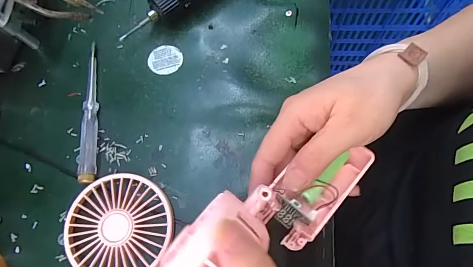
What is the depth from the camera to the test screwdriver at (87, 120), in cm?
30.9
